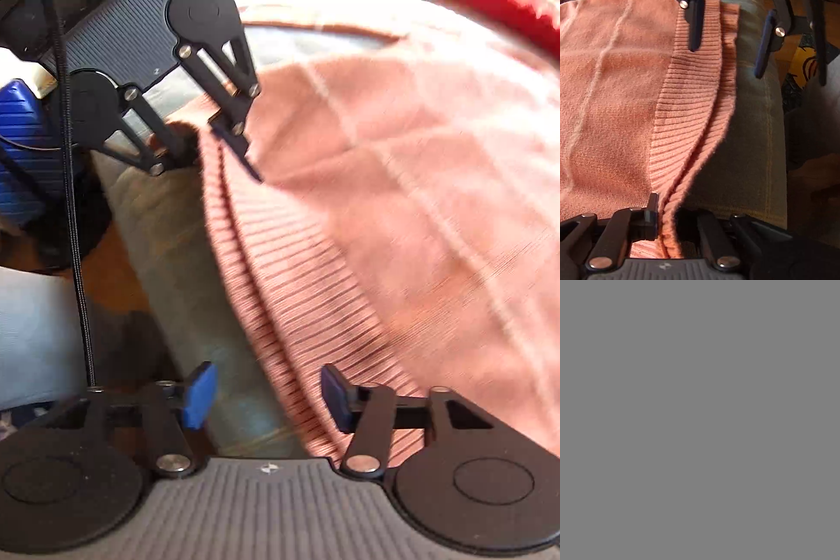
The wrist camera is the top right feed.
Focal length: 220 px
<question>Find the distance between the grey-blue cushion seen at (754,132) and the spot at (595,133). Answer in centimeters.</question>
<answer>About 14.6 centimeters, straight-line.</answer>
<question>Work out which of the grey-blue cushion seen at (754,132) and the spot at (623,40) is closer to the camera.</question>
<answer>The grey-blue cushion seen at (754,132) is closer.</answer>
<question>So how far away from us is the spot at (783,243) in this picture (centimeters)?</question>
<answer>It's 6.8 centimeters away.</answer>
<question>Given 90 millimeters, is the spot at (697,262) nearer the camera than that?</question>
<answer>yes</answer>
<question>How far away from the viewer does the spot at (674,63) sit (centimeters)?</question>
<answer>Estimated at 21.4 centimeters.</answer>
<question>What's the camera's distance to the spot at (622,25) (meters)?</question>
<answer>Looks like 0.243 meters.</answer>
